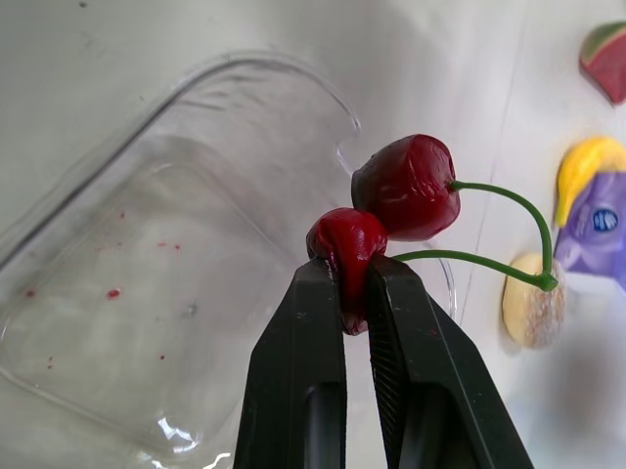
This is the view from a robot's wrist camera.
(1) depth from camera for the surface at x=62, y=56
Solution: roughly 13.1 cm
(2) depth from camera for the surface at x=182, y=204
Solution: roughly 16.1 cm
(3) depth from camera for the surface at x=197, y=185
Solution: roughly 16.4 cm
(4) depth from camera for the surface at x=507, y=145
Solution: roughly 32.7 cm
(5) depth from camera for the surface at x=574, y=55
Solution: roughly 39.6 cm
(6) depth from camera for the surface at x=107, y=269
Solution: roughly 14.7 cm
